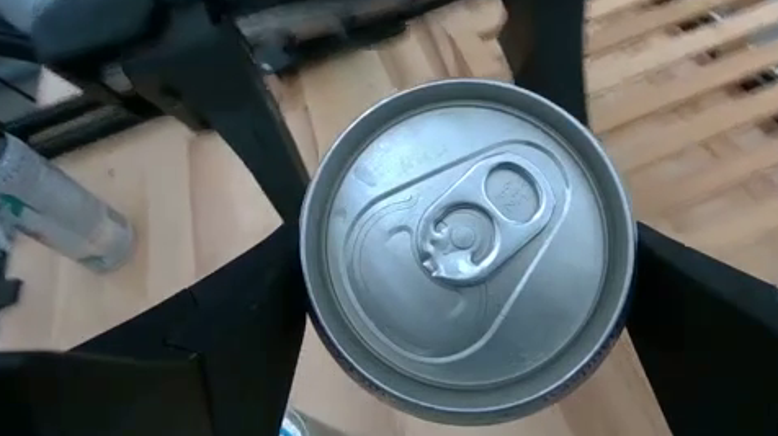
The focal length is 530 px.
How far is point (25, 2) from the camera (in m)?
2.362
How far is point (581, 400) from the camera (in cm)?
35.5
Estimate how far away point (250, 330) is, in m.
0.072
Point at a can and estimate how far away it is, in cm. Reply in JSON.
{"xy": [468, 229], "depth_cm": 9.1}
